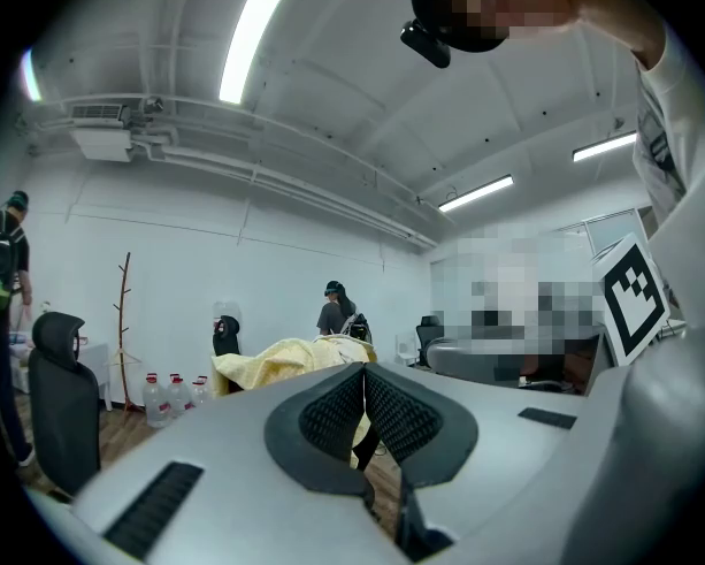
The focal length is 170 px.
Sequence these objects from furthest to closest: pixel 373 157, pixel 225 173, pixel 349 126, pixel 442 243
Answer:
pixel 442 243 > pixel 373 157 > pixel 349 126 > pixel 225 173

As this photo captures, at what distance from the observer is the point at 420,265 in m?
4.111

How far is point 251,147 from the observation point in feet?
6.049

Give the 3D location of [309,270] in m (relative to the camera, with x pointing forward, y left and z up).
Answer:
(2.421, 0.603, 0.162)

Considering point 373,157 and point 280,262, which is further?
point 373,157

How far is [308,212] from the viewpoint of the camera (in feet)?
8.362

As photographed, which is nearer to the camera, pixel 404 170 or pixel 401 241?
pixel 404 170

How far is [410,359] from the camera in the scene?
2723mm

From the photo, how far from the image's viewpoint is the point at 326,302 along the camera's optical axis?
2495mm

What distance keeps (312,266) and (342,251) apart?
0.602 metres

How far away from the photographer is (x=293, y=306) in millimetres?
2211

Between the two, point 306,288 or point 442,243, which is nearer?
point 306,288

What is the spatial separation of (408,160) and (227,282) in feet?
10.907

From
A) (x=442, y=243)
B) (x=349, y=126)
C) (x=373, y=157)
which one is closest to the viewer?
(x=349, y=126)

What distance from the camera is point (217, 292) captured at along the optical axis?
5.536 ft

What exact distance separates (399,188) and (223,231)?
309.9 cm

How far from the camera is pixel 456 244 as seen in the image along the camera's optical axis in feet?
11.041

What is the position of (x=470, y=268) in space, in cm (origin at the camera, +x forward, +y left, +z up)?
(307.0, -238.9, 27.3)

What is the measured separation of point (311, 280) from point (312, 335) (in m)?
0.766

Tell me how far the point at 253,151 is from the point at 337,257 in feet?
6.622

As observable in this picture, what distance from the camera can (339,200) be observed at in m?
2.228

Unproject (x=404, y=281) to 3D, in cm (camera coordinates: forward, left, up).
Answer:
(358.0, -109.8, 2.3)

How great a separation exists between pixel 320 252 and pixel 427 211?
2.736 metres
